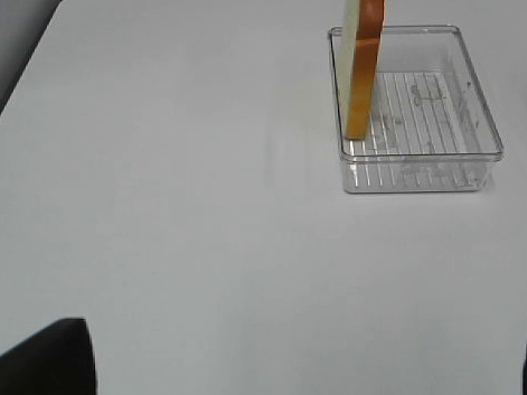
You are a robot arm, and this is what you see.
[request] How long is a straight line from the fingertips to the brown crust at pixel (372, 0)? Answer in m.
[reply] 0.378m.
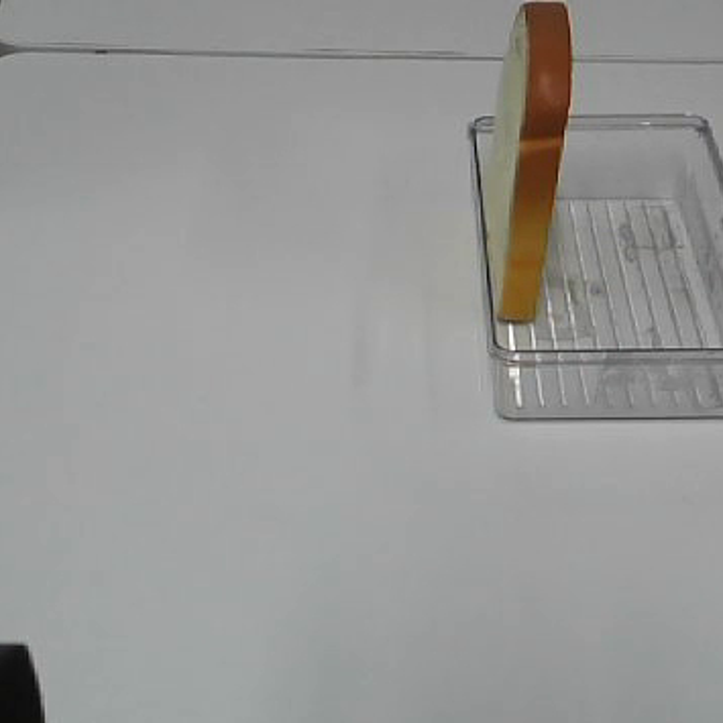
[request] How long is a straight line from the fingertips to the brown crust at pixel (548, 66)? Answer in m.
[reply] 0.378m.
